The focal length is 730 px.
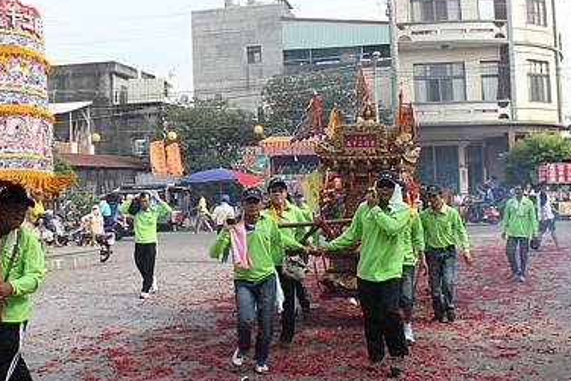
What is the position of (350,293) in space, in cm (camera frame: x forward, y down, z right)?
(978, 135, 84)

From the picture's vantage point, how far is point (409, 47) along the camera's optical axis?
35199 millimetres

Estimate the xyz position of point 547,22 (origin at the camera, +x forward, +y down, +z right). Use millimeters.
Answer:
(37048, -8374, 12948)

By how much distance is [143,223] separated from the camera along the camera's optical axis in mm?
12702

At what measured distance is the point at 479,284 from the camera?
45.2 feet

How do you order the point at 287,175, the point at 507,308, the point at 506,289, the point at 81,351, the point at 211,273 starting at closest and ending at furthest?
the point at 81,351, the point at 507,308, the point at 506,289, the point at 211,273, the point at 287,175

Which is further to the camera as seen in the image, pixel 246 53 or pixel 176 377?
pixel 246 53

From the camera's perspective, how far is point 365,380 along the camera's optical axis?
700cm

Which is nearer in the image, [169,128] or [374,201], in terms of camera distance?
[374,201]

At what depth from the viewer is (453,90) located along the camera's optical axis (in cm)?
3524

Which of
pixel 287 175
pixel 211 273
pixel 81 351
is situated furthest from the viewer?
pixel 287 175

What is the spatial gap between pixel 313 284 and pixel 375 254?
6.35 m

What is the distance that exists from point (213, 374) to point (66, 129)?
3560 cm

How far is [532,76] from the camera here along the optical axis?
118ft

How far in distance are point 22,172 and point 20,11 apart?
1.16 metres

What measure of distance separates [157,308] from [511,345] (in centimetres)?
553

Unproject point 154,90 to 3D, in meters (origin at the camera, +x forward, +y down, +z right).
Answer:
(44.00, -6.10, -7.99)

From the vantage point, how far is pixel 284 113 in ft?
119

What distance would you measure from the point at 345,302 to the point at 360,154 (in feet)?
7.58

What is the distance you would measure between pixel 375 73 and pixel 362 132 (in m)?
25.3

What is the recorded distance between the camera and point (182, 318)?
35.2 feet

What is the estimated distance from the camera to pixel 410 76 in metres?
35.4

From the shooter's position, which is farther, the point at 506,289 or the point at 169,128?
the point at 169,128
